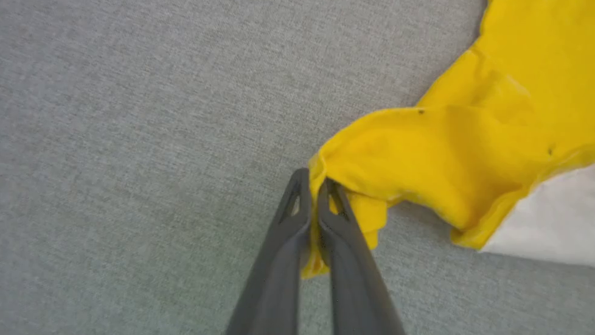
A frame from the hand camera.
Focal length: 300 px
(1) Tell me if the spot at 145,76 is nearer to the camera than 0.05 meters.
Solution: no
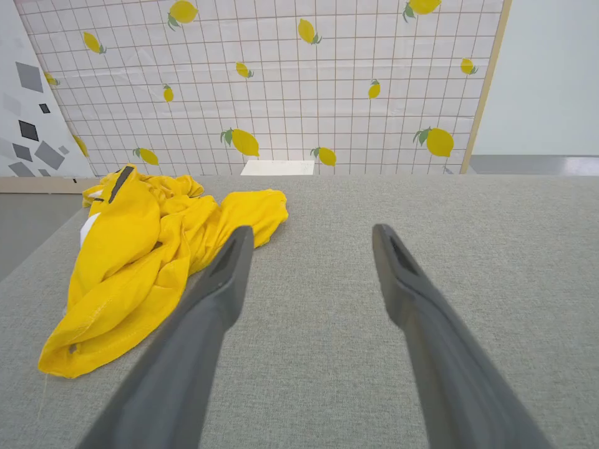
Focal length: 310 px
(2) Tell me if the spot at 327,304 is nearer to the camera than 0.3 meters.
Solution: yes
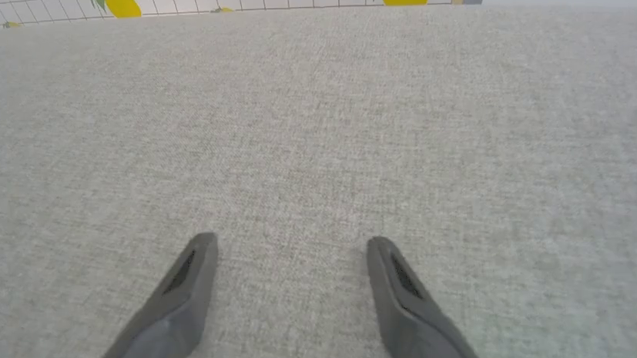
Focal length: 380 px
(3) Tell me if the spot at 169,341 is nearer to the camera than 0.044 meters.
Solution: no
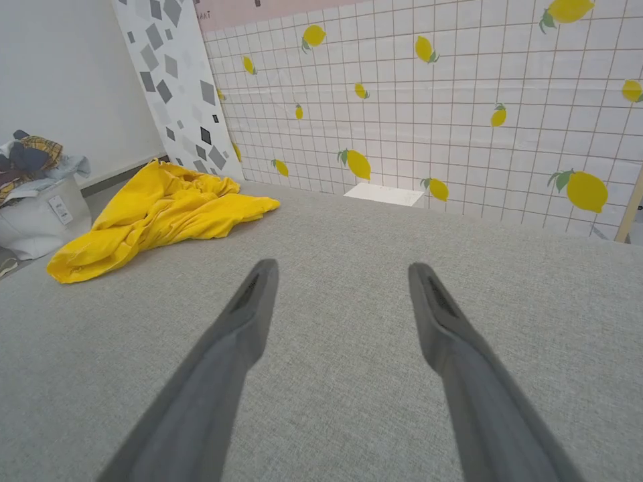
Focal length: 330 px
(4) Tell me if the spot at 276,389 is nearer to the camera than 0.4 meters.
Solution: yes
